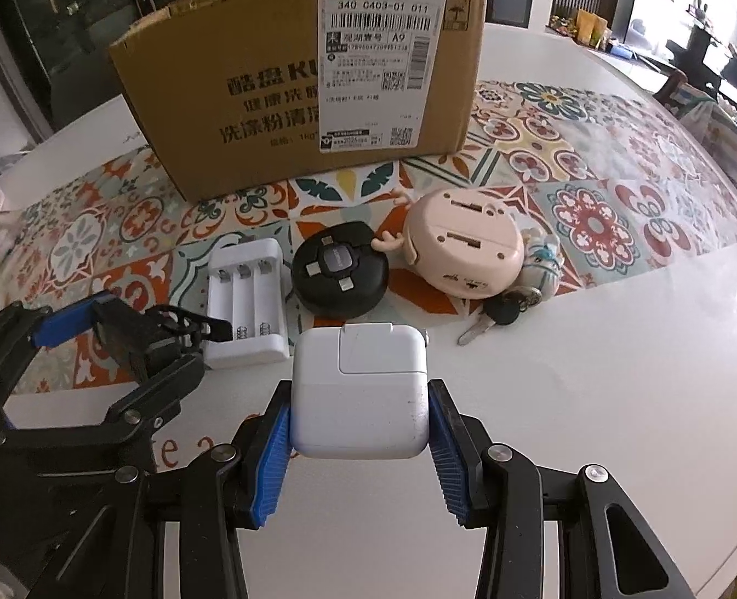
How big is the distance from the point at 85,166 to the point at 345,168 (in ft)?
1.249

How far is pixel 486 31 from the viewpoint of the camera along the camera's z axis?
18.13 inches

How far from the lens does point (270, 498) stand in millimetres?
72

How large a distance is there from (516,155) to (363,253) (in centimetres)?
18.5

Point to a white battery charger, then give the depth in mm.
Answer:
(246,302), 190 mm

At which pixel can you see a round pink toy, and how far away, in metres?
(466,247), 0.167 metres

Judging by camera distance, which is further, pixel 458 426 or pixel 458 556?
pixel 458 556

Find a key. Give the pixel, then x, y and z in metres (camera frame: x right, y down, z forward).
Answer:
(493, 319), at (0.071, 0.011, 0.183)

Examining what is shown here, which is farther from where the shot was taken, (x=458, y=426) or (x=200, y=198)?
(x=200, y=198)

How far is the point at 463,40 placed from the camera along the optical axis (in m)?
0.160

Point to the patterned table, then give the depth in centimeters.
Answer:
(630, 364), 16.6 centimeters

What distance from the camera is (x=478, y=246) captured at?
172 millimetres

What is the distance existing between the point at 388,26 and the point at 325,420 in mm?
203

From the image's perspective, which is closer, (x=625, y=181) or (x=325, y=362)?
(x=325, y=362)

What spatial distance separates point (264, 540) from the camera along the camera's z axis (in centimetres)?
13.3

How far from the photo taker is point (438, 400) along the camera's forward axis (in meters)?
0.100

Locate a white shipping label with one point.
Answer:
(378, 67)

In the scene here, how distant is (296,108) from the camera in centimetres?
19.0

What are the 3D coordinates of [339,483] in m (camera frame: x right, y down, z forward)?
(-0.014, 0.090, 0.148)

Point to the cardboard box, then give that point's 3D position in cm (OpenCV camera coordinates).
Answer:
(301, 83), at (-4.0, -13.3, 17.4)

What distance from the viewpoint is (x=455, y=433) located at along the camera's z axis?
83 millimetres

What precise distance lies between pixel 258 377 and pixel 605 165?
356 mm

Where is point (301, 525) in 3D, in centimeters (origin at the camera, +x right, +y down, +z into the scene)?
(-3.3, 11.1, 13.7)
